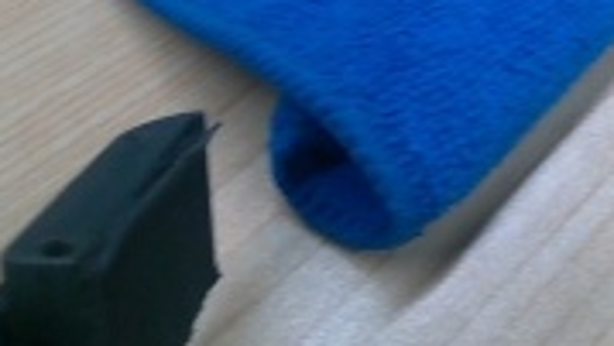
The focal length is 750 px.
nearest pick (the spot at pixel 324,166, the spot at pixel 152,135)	spot at pixel 152,135
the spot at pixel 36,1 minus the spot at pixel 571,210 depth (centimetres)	2.7
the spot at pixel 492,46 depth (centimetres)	11.7
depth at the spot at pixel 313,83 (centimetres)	11.4
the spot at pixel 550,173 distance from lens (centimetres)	12.5
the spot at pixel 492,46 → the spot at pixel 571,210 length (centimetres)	3.1
